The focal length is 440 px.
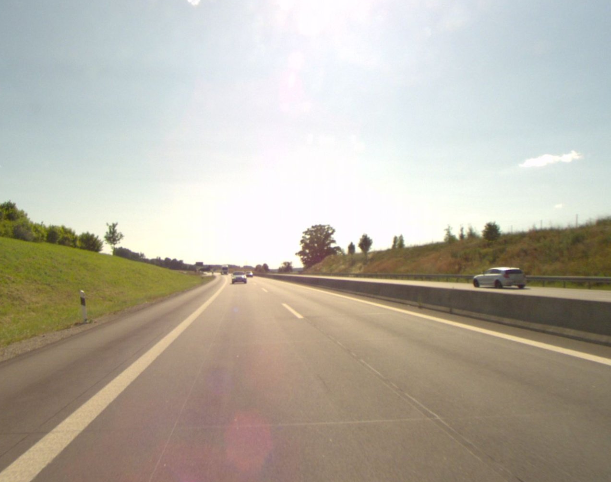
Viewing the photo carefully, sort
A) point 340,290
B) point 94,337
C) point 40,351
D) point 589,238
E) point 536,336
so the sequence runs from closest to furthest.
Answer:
1. point 40,351
2. point 536,336
3. point 94,337
4. point 340,290
5. point 589,238

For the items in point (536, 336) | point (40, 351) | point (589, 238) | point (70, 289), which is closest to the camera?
point (40, 351)

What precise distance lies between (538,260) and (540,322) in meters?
35.4

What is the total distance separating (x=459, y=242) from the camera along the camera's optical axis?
211ft

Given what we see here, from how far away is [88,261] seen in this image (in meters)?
35.5

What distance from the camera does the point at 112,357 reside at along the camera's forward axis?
8.12 m

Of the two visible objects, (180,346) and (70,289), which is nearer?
(180,346)

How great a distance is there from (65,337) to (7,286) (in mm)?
10184

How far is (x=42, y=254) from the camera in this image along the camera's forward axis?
28003 mm

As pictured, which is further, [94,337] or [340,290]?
[340,290]

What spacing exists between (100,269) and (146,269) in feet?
58.4

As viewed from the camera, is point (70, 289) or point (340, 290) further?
point (340, 290)

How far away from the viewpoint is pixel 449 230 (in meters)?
62.3

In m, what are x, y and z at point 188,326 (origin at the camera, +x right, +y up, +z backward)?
(-3.72, -2.69, -13.17)

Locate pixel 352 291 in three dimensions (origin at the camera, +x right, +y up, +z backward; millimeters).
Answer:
(2538, -3036, -26398)

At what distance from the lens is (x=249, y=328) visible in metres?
12.3

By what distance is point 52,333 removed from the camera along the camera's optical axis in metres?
11.7

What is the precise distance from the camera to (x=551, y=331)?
32.2ft

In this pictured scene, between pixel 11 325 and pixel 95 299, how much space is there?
417 inches

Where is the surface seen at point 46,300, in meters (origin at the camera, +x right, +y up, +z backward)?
(-12.71, -2.87, -19.54)

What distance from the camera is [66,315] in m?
17.3

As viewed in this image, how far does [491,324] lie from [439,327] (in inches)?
49.6

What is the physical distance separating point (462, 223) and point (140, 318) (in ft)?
212
